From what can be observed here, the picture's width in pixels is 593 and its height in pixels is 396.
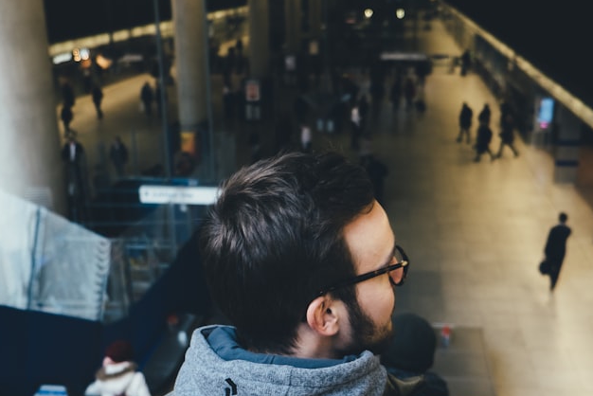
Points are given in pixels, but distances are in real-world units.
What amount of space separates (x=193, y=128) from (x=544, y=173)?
33.0 feet

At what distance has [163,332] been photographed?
34.0 ft

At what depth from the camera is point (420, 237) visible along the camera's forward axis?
1450cm

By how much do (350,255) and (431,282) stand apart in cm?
1131

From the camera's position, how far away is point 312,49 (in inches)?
1503

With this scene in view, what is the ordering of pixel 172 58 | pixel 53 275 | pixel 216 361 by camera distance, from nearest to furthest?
pixel 216 361
pixel 53 275
pixel 172 58

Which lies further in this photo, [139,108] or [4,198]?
[139,108]

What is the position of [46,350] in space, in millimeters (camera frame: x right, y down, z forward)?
(-2622, 1597, 7846)

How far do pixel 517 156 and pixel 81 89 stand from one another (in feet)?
54.9

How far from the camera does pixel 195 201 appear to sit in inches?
398

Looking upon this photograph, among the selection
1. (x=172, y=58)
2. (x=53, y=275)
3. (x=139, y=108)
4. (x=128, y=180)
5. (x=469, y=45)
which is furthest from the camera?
(x=469, y=45)

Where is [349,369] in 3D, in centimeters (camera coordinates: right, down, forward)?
(8, 28, 120)

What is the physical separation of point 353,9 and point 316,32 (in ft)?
47.6

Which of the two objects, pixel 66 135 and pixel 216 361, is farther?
pixel 66 135

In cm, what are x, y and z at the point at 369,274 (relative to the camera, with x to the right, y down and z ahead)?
(13, 13, 131)

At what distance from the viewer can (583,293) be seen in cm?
1197

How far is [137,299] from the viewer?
9513 mm

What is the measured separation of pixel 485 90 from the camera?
35.5 m

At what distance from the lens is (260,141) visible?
22.8 m

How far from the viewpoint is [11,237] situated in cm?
823

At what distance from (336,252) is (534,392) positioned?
856 cm

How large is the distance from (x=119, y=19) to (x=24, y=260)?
24.6m

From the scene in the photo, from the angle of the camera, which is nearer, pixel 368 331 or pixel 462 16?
pixel 368 331
